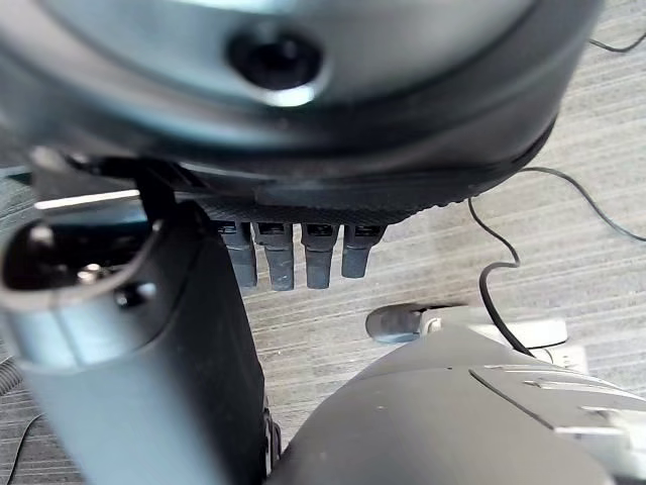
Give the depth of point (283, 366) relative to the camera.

about 60.4 cm

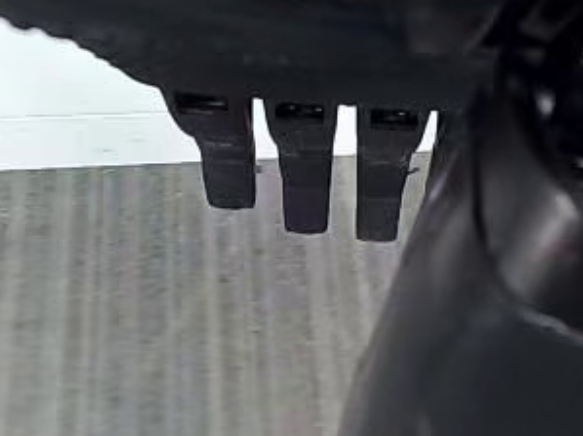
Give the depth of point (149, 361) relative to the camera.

about 63.8 cm

